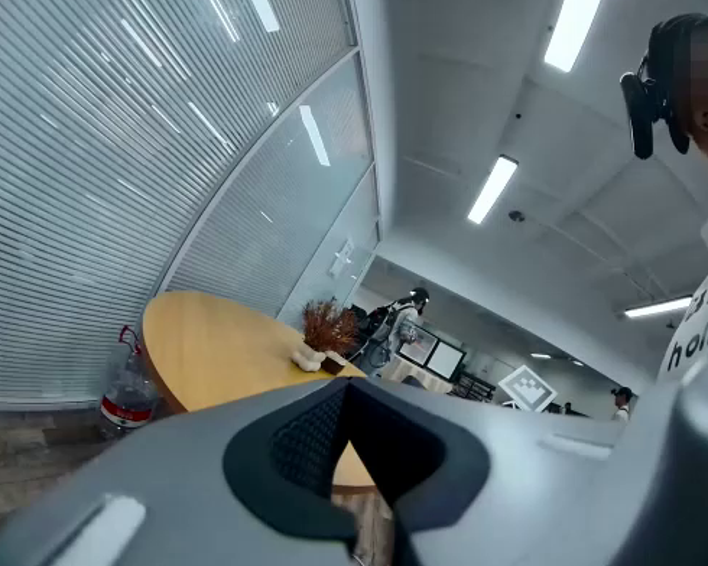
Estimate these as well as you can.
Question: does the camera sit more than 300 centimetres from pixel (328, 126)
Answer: No.

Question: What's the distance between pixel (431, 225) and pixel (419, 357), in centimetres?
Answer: 248.8 centimetres.

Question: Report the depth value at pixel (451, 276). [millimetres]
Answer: 3719 millimetres.

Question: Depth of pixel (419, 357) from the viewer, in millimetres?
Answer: 2986 millimetres.

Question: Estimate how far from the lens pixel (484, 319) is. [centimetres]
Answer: 404.1 centimetres.

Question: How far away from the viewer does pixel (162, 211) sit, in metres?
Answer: 0.628 metres.

